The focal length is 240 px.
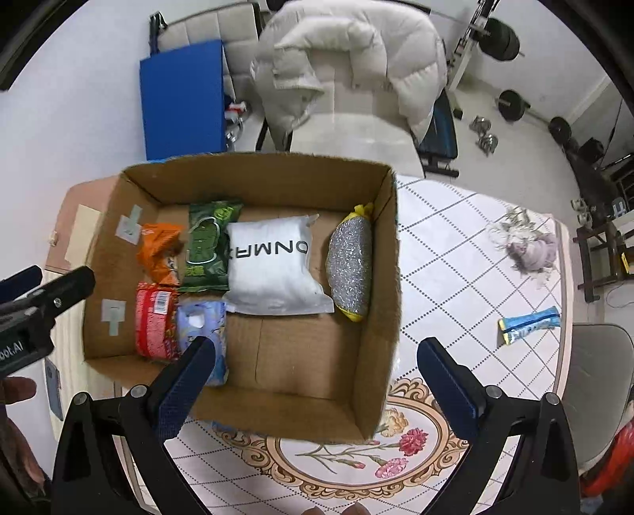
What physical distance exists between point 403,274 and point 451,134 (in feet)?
4.03

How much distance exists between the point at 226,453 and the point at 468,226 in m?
0.49

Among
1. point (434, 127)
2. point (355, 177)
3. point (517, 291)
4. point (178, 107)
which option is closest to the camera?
point (355, 177)

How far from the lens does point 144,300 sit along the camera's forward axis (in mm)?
257

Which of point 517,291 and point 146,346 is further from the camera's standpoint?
point 517,291

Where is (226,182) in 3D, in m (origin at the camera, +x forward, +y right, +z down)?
(0.261, -0.104, -0.101)

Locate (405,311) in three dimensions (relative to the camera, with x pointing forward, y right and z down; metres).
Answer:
(0.291, 0.114, 0.054)

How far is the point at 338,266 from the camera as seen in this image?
10.19 inches

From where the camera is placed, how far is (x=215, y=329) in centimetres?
23.6

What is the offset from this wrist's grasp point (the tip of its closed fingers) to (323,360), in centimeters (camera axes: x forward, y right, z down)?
(14.7, 0.8, 7.3)

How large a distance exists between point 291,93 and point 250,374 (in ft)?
2.33

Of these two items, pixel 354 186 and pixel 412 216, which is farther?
pixel 412 216

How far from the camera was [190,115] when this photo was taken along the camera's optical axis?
22.74 inches

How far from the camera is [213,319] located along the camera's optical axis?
238mm

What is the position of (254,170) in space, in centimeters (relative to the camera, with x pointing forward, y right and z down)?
(23.7, -6.4, -10.3)

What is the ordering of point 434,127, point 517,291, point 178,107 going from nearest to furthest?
point 517,291, point 178,107, point 434,127

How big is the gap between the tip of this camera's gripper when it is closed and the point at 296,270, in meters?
0.12

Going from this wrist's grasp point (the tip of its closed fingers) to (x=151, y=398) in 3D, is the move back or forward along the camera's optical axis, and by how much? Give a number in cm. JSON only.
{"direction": "back", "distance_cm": 6.9}

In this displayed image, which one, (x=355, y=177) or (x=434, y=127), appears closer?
(x=355, y=177)

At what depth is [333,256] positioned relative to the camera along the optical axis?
0.26m

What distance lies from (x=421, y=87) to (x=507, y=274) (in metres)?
0.58

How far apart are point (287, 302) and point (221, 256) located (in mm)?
93

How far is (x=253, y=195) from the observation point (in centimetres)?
28.6

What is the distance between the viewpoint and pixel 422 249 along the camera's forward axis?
0.30 m

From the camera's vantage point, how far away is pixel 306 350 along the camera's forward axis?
0.28 metres

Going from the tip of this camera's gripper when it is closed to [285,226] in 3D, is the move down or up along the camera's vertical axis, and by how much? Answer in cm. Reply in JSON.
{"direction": "up", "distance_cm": 8.0}
